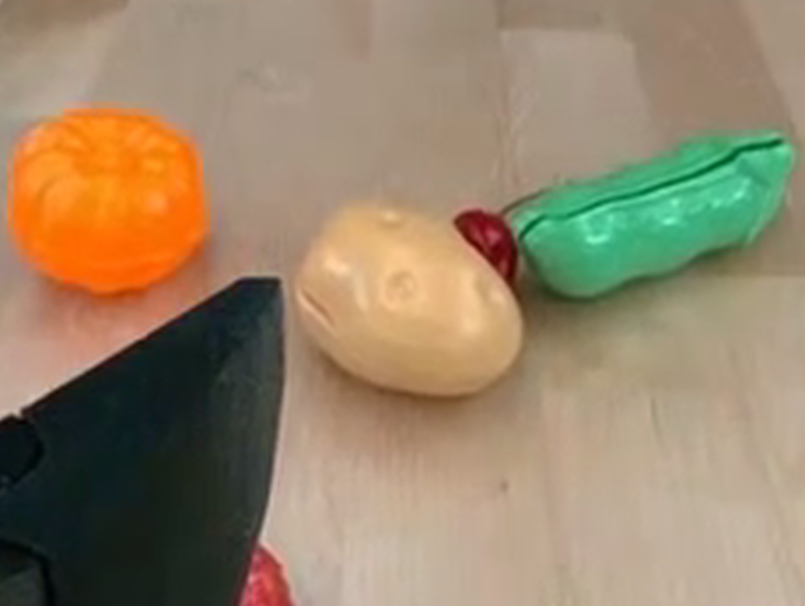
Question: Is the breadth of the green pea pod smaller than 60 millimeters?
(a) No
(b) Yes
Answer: b

